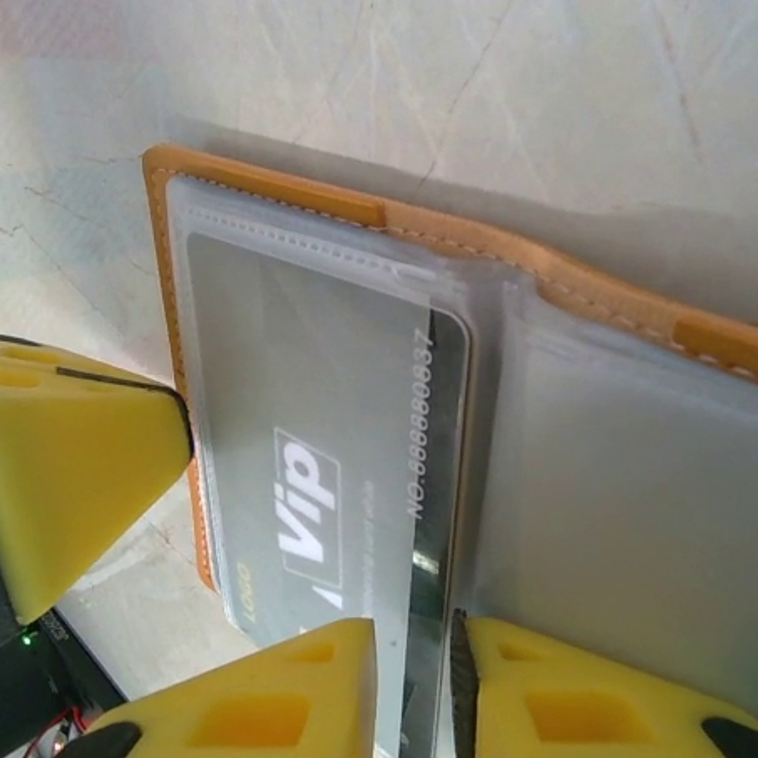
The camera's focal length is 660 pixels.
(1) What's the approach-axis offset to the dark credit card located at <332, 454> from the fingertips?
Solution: The dark credit card located at <332, 454>: 1.5 cm.
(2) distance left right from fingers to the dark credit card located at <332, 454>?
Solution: About 1.2 cm left.
